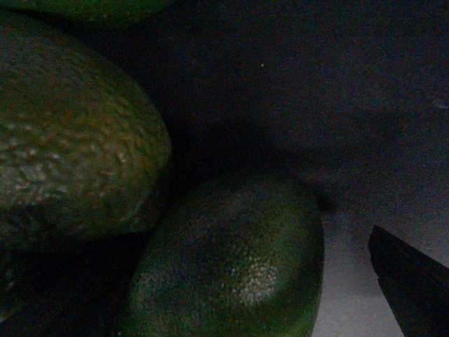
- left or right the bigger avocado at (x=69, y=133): left
